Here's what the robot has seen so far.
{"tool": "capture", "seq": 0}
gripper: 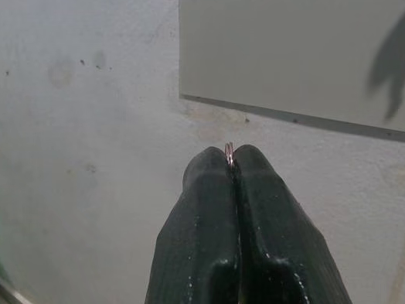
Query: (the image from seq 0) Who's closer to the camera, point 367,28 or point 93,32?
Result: Point 367,28
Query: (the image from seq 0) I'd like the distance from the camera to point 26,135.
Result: 0.614 m
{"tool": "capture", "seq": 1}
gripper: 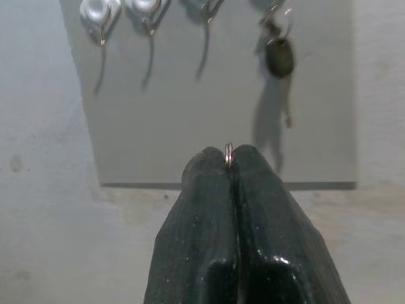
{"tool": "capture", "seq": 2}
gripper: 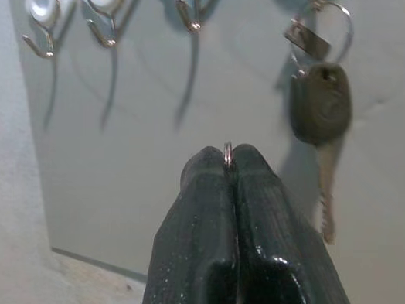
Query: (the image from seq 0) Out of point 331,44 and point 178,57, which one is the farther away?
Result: Point 178,57
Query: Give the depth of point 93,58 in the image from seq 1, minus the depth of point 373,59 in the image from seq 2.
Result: 0.218 m
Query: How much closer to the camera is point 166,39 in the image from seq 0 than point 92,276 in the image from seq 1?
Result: 0.084 m
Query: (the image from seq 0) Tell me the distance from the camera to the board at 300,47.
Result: 0.282 m
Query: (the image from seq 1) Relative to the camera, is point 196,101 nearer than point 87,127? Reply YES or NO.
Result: YES
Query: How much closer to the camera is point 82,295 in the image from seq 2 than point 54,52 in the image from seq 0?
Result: 0.203 m
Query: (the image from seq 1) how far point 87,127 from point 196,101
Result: 0.147 m
